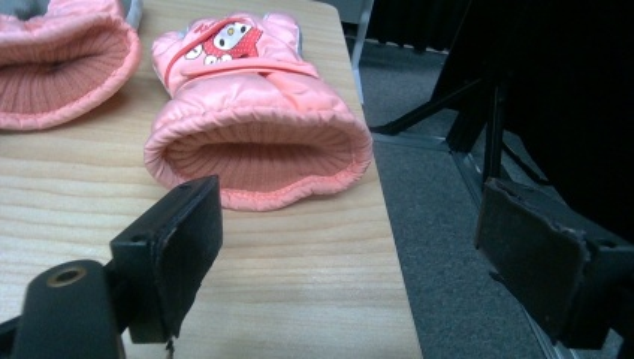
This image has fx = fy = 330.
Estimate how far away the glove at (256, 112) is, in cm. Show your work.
Physical size ≈ 7.7 cm
Endpoints: (160, 112), (350, 112)
Size in pixels = 350 - 160 = 190 px
Depth = focal length * physical size / size in pixels = 330 * 7.7 / 190 = 13.4 cm
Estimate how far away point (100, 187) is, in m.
0.15
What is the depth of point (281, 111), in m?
0.12
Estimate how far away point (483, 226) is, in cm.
9.0
